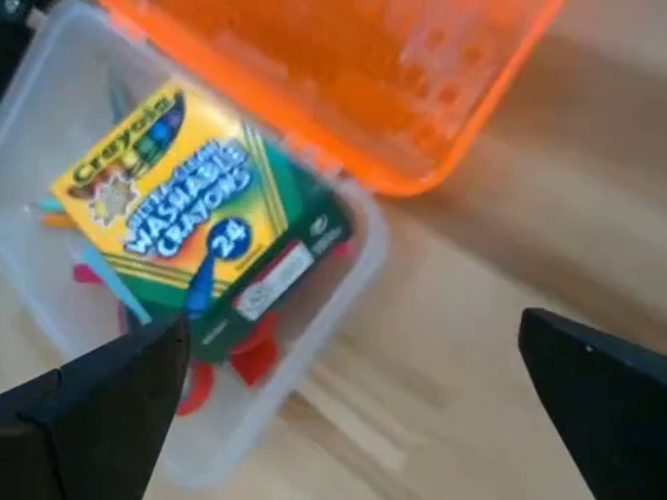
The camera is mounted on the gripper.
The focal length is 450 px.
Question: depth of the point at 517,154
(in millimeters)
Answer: Approx. 170 mm.

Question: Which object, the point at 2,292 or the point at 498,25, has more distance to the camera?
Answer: The point at 2,292.

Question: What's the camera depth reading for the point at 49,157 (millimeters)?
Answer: Approx. 262 mm.

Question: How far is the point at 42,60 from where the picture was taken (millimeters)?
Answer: Approx. 229 mm.

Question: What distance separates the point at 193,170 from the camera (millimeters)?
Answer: Approx. 164 mm.

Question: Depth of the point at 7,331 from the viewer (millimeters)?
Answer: Approx. 267 mm.

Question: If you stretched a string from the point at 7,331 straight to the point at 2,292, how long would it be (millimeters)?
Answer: Approx. 25 mm.

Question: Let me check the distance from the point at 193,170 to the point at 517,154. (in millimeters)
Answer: Approx. 121 mm.

